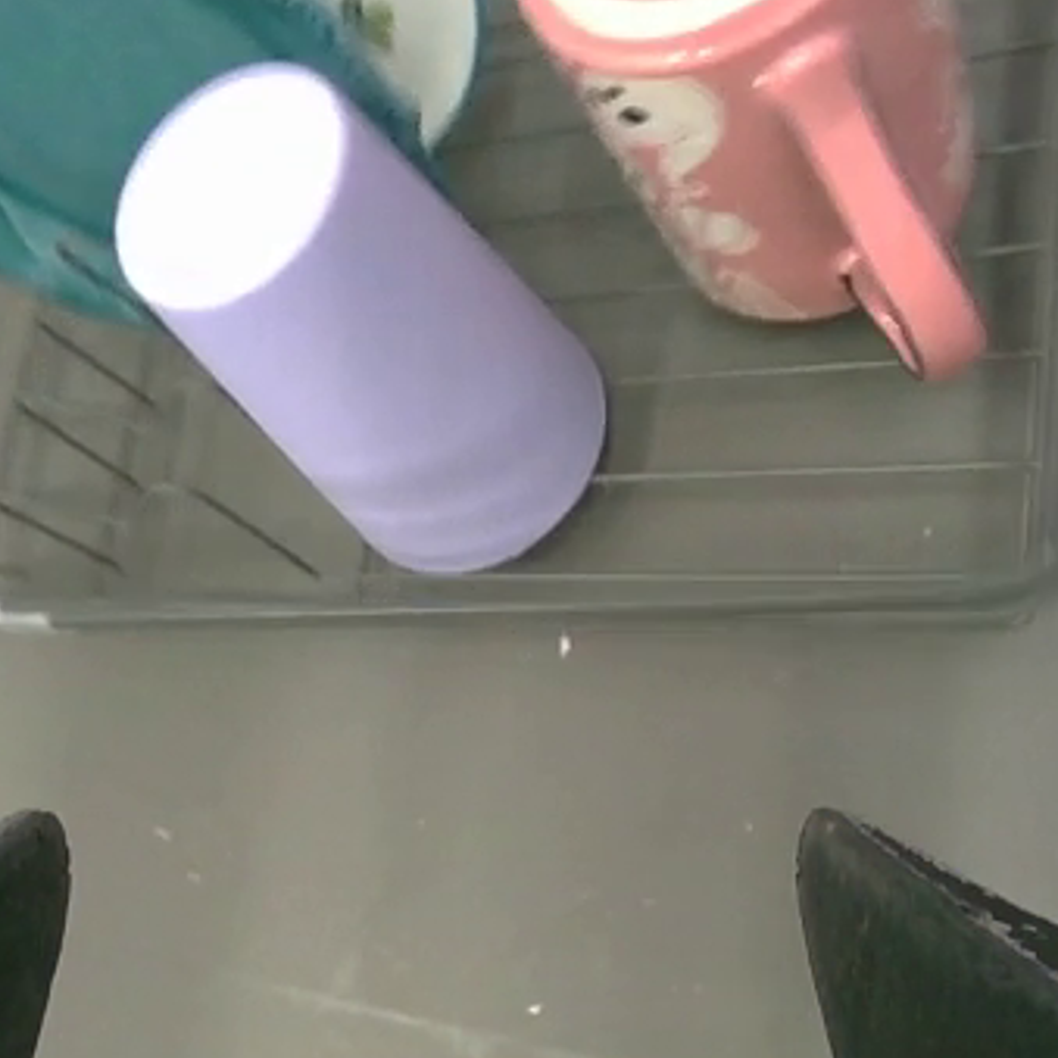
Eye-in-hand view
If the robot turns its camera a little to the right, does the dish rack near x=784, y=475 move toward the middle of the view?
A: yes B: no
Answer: A
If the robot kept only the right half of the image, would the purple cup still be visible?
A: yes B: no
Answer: B
